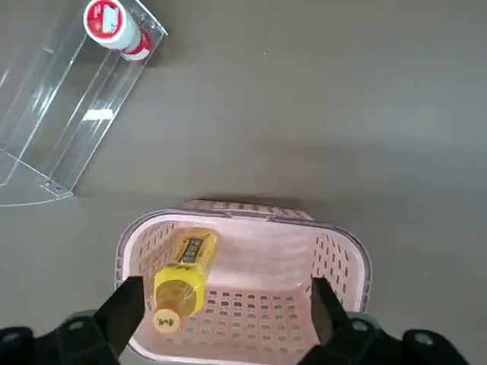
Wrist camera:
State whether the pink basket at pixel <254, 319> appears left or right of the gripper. right
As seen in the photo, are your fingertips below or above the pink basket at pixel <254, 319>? above
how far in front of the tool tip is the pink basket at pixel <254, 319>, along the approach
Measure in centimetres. 26.6
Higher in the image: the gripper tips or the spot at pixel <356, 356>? the gripper tips
